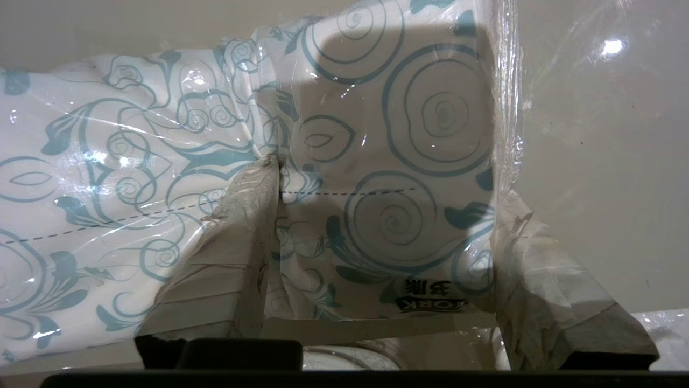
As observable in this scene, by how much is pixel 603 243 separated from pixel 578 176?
2.18 inches

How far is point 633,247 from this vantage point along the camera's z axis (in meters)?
0.27

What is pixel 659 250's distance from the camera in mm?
263

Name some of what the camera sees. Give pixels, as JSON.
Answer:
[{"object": "pack", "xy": [376, 135]}]

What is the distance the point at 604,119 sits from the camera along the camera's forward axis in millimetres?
261

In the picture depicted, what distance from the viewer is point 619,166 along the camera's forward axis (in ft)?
0.89

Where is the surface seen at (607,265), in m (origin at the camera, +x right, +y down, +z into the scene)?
(0.201, 0.054, 0.265)

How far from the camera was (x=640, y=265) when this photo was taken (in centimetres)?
26.4

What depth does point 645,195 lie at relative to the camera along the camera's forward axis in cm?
27.0

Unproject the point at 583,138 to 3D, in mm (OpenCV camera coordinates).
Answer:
(185, -45, 269)

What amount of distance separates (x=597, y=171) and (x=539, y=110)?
0.07 metres

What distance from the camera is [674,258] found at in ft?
0.85

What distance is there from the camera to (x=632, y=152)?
0.27 meters
